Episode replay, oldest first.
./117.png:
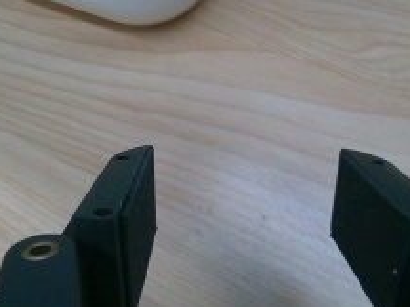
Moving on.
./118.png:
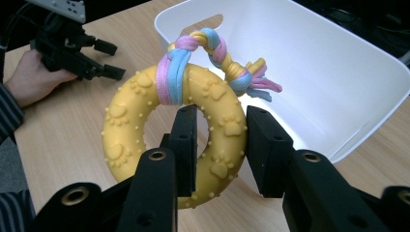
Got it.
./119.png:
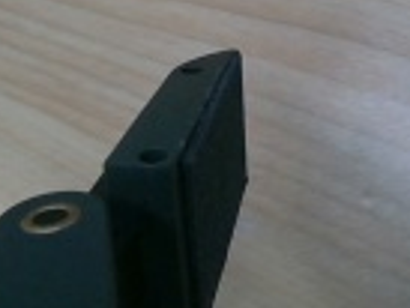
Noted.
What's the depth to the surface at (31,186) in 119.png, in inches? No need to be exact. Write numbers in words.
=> five inches
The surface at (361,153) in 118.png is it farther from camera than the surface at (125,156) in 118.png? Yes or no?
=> yes
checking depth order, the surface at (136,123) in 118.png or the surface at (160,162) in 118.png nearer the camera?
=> the surface at (160,162) in 118.png
